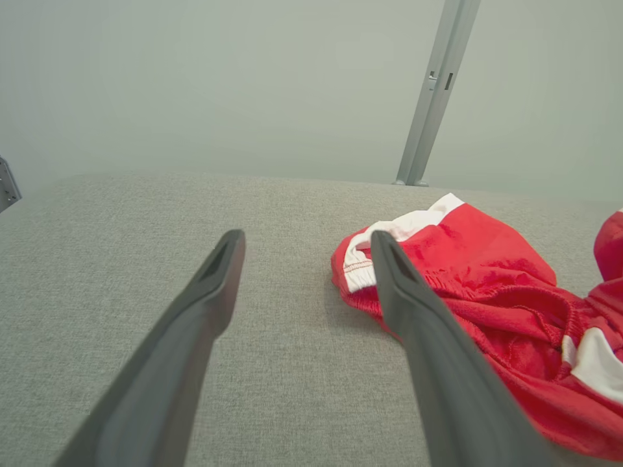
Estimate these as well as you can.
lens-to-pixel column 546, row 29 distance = 0.654 metres
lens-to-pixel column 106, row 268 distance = 0.276 metres
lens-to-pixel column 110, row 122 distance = 0.685 metres
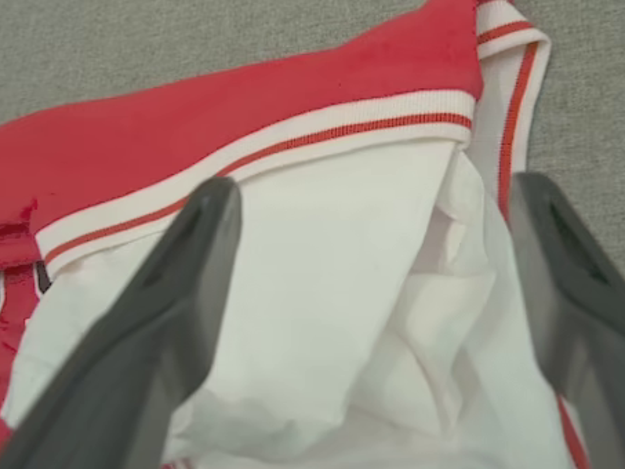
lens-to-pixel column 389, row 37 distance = 0.213 metres
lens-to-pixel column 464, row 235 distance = 0.180 metres
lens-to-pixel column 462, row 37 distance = 0.195 metres
